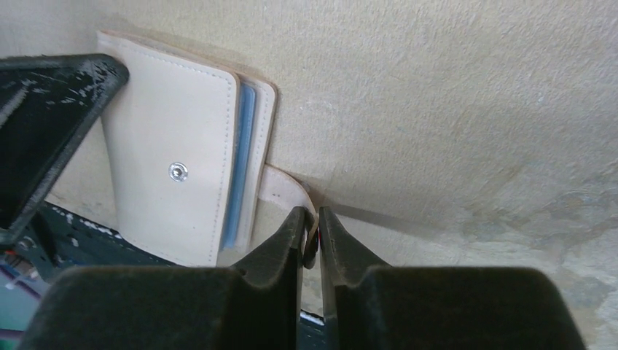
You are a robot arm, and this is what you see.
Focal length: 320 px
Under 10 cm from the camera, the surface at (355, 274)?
Yes.

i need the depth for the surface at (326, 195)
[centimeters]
15.3 cm.

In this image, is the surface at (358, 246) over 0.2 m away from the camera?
No.

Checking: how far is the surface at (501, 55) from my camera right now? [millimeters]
99 mm.

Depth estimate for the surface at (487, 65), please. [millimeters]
102 mm.

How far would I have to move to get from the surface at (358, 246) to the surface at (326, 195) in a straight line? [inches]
2.4 in.

